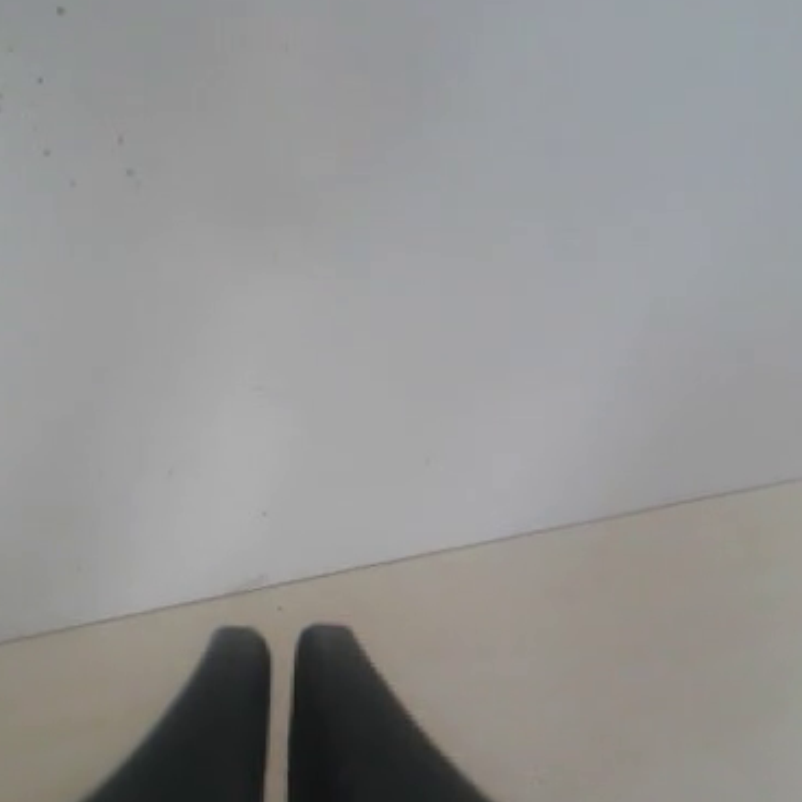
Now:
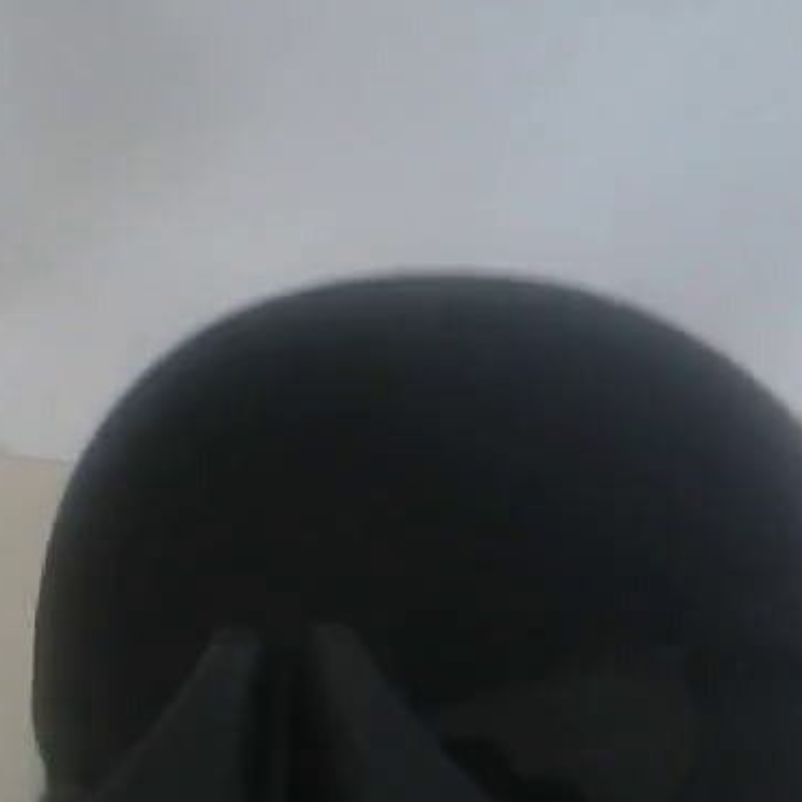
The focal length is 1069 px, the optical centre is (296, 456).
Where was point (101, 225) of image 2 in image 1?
[302, 340]
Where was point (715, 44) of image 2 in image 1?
out of view
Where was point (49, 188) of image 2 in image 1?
[230, 322]
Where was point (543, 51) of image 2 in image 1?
out of view
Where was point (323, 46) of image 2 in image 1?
[571, 31]
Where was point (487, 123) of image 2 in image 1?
out of view
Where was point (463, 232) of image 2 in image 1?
[773, 193]
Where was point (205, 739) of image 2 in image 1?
on the gripper
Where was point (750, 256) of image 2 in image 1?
out of view
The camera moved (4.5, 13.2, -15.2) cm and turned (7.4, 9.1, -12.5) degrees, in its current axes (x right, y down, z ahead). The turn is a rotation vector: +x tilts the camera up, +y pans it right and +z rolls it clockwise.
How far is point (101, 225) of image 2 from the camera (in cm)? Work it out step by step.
Match in image 1: (302, 340)
Lens distortion: small
Corrected for the turn = (302, 340) rotated by (-7.4, -9.1, 12.5) degrees = (143, 463)
Parallax in y = 463 - 225 = 238 px
Pixels from centre = 463 - 456 = 7 px
Depth = (focal length · move down - pixels from centre · move ahead) / parallax = (1069 · 13.2 - 7 · (-15.2)) / 238 = (14110.8 - (-106.4)) / 238 = 14217.2 / 238 = 59.7 cm
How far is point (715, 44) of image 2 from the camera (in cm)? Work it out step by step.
Match in image 1: out of view, so can't triangulate
Depth ≈ 63.8 cm
